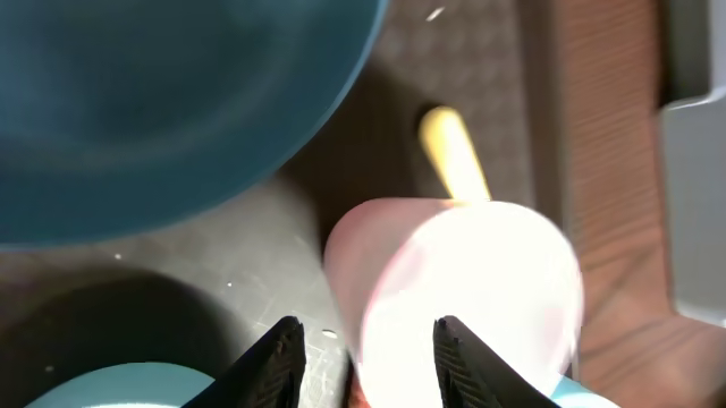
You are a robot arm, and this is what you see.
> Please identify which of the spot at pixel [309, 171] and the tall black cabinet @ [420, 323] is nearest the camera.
tall black cabinet not found
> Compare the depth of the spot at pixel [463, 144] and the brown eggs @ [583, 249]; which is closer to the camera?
not in the image
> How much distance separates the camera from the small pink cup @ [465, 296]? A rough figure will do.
11 cm
